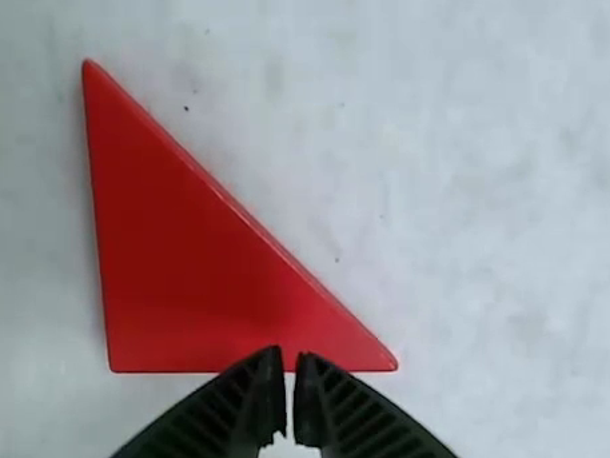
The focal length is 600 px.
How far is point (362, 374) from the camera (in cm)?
14.9
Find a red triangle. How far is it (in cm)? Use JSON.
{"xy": [187, 261], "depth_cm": 13.7}
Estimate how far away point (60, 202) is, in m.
0.140
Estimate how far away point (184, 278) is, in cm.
13.9
